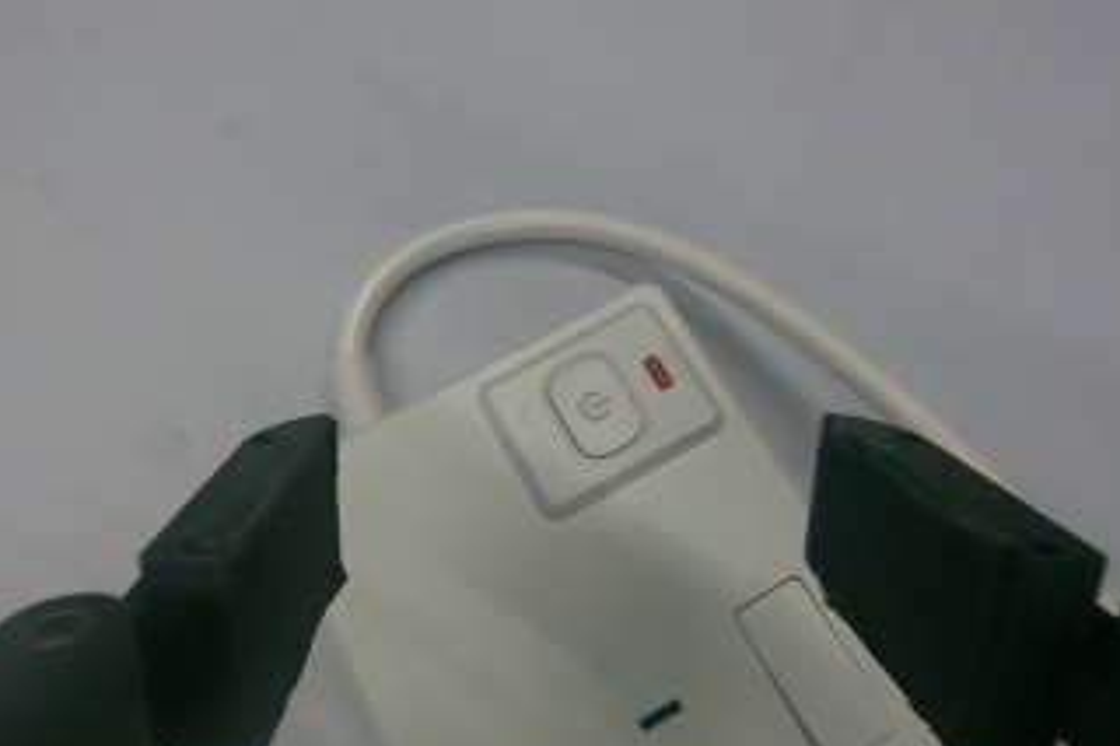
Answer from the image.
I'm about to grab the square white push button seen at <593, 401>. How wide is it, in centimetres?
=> 1.3 cm
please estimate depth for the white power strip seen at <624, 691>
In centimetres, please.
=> 12.7 cm
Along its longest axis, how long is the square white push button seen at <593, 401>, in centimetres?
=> 1.8 cm
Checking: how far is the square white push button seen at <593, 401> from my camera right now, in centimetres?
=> 14.0 cm
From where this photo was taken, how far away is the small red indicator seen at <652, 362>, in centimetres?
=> 14.1 cm
